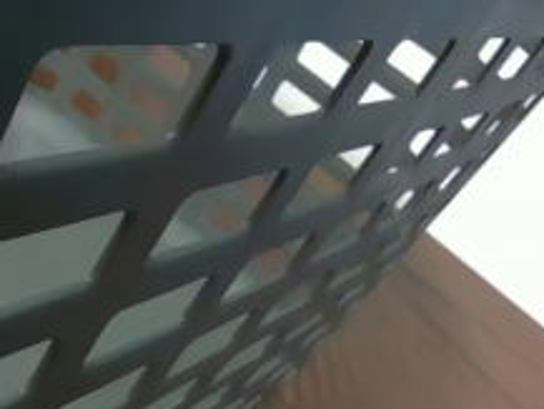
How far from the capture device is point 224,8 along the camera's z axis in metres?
0.096

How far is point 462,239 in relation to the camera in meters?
0.670

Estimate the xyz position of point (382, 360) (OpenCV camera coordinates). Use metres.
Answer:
(0.064, 0.092, 0.480)

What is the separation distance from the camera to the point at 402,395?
458 mm

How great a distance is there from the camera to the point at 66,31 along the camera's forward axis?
0.077 meters

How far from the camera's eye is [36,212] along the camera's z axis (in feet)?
0.303

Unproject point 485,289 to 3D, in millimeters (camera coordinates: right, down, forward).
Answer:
(164, 67, 637)

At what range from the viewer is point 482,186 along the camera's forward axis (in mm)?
658

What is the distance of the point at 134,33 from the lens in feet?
0.278

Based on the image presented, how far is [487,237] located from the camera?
660mm

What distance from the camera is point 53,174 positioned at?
3.54 inches
